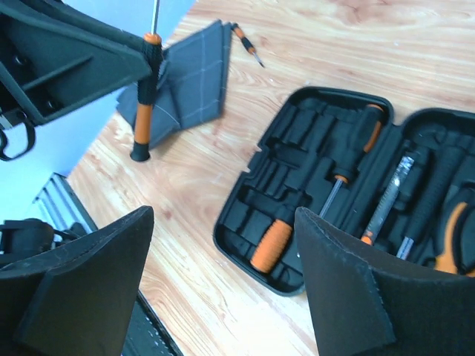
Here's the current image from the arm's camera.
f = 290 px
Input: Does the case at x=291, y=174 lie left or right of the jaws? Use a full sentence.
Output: With respect to the fingers, the case at x=291, y=174 is located on the right.
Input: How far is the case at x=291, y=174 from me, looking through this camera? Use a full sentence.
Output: The picture puts the case at x=291, y=174 at a depth of 363 millimeters.
